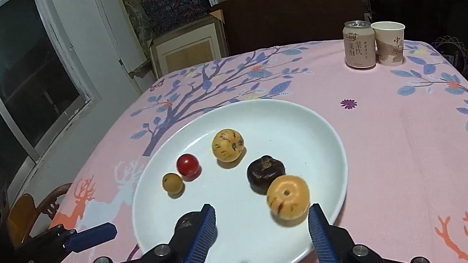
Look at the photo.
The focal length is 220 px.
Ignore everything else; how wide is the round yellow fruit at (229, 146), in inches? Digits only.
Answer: 1.5
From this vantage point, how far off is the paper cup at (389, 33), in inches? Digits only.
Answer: 12.2
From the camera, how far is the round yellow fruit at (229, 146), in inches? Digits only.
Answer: 10.1
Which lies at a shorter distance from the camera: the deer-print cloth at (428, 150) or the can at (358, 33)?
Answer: deer-print cloth
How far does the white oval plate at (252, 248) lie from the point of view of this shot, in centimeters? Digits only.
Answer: 19.1
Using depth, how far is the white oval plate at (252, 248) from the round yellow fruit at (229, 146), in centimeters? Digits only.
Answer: 12.1
